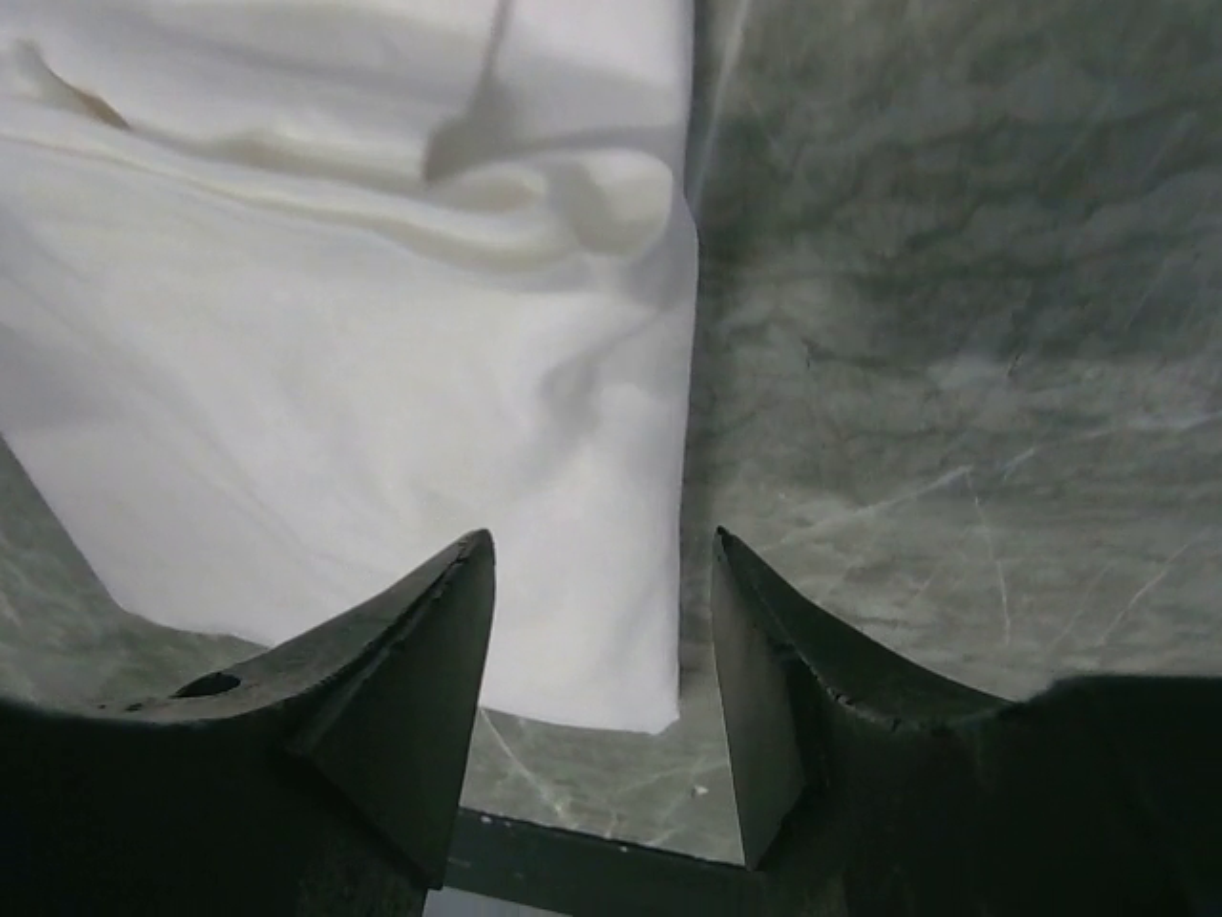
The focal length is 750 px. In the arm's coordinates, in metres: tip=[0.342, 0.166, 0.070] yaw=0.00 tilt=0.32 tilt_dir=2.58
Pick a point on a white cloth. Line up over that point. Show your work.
White cloth: at (346, 300)
Going straight down, the gripper lands at: (645, 437)
Gap right in the image ≈ -0.069 m
Gap up in the image ≈ 0.028 m
Image right, in the arm's axes = (cos(yaw), sin(yaw)) = (cos(0.00), sin(0.00)) = (1.000, 0.000)
Image up, in the arm's axes = (-sin(yaw), cos(yaw)) = (0.000, 1.000)
Move = gap right × image right + gap up × image up = -0.069 × (1.000, 0.000) + 0.028 × (0.000, 1.000) = (-0.069, 0.028) m
New position = tip + move = (0.342, 0.166) + (-0.069, 0.028) = (0.273, 0.194) m
Length of the move = √((-0.069)² + 0.028²) = 0.074 m
Lined up before moving (within 0.02 m)? 0.074 ≥ 0.02, so no
